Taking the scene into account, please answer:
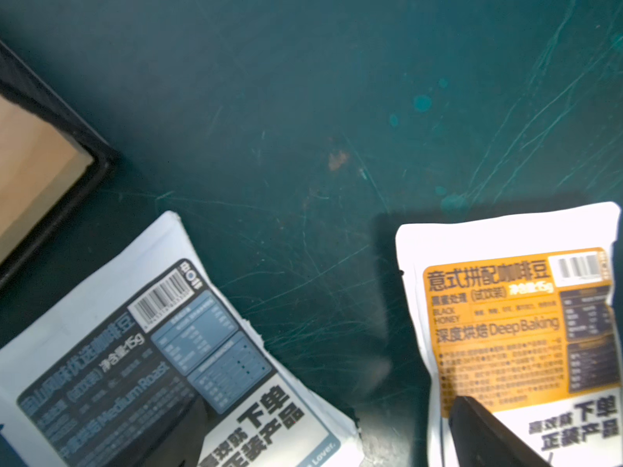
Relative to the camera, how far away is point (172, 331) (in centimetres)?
10.1

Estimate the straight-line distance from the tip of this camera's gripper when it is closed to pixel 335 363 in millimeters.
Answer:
14

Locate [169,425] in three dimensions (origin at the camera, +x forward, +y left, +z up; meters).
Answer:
(0.078, 0.042, -0.053)

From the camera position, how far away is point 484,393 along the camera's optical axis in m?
0.09

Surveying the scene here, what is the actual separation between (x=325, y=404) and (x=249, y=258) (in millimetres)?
64

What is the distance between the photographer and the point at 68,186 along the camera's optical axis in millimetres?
104

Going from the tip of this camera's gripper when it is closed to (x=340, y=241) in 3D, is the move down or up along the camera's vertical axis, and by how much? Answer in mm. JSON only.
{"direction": "up", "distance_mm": 51}

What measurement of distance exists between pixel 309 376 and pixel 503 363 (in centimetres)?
7.7

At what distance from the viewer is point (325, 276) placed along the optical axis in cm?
10.9

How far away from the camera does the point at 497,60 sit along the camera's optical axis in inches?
4.45

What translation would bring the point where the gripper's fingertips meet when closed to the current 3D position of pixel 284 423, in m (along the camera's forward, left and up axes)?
(0.006, 0.017, -0.015)

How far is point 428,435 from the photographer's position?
10.3 cm

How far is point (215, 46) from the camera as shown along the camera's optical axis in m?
0.12

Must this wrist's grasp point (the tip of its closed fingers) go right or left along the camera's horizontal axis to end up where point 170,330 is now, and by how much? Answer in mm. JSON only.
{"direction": "left", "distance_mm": 59}

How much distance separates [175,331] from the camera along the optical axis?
0.332ft

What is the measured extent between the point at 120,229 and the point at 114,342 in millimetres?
41

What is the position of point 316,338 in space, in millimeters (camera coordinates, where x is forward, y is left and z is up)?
(107, -2, -41)

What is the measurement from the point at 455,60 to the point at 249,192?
4.12 inches

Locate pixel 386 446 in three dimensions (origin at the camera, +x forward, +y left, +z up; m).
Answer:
(0.104, -0.032, -0.084)

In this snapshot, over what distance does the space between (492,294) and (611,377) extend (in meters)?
0.06

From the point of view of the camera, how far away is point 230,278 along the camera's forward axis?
110mm

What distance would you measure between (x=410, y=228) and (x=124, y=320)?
11.5cm
